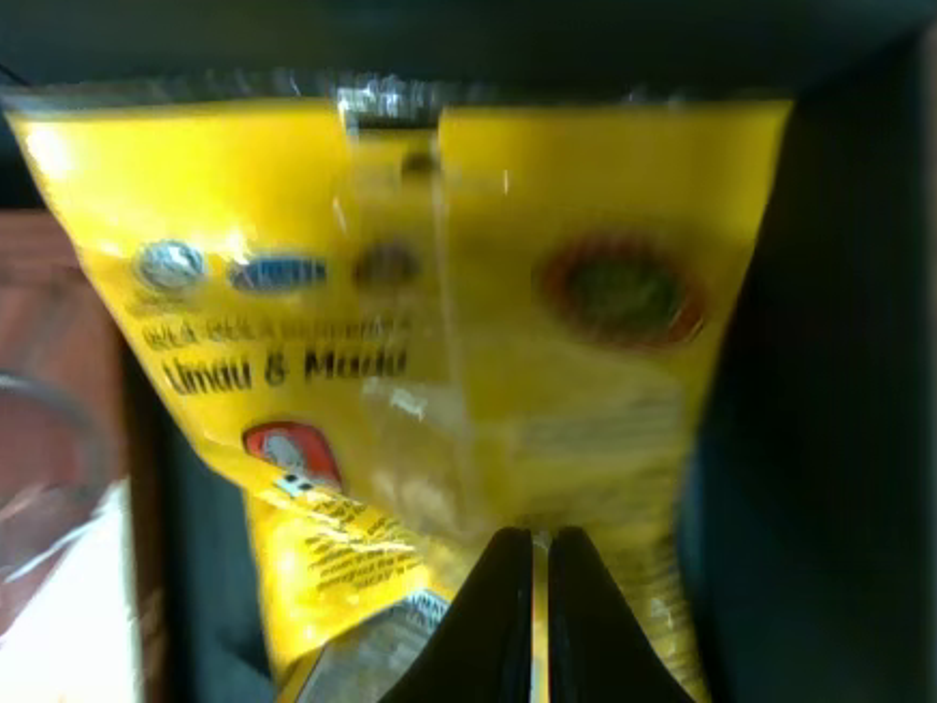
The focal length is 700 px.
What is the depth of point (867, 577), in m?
0.178
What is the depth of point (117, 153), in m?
0.108
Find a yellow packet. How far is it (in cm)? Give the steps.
Pixel: (417, 306)
Edge pixels: (386, 609), (395, 132)
Apparent size = √((395 − 386)² + (609 − 132)²) = 477 px
Real size ≈ 8.5 cm
Distance = focal length × real size ÷ apparent size = 700 × 8.5 ÷ 477 = 12.5 cm
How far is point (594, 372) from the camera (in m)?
0.129
